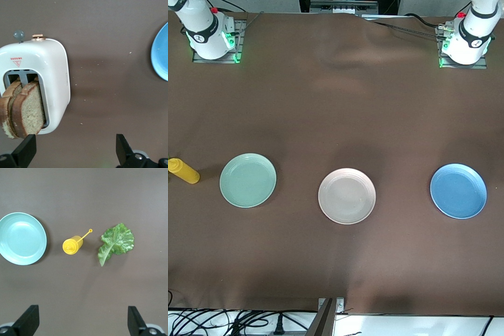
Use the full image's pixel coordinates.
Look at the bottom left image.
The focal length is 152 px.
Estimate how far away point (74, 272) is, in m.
0.615
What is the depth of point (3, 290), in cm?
63.7
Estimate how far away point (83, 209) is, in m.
0.568
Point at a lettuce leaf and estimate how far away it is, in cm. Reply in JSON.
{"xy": [116, 242], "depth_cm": 57.1}
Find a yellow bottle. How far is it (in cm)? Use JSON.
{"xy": [72, 245], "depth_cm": 44.1}
